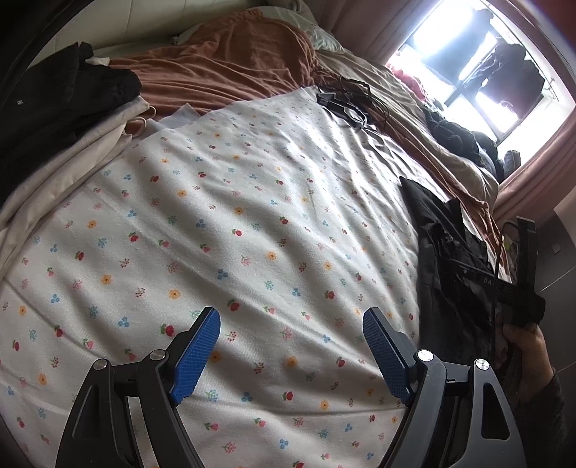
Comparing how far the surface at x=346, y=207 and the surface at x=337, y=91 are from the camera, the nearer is the surface at x=346, y=207.
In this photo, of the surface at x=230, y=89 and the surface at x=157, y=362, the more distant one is the surface at x=230, y=89.
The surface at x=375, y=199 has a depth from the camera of 0.315 m.
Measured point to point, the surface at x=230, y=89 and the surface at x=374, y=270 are 0.373 m apart.
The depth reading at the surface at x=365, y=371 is 0.147 m.
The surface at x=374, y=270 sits 0.225 m from the camera.
